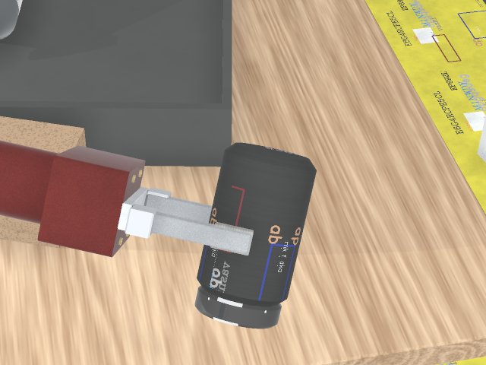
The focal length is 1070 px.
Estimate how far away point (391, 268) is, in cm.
101.2
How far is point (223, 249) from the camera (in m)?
0.67
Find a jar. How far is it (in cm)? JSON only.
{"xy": [276, 223], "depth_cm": 68.2}
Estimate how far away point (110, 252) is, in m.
0.67
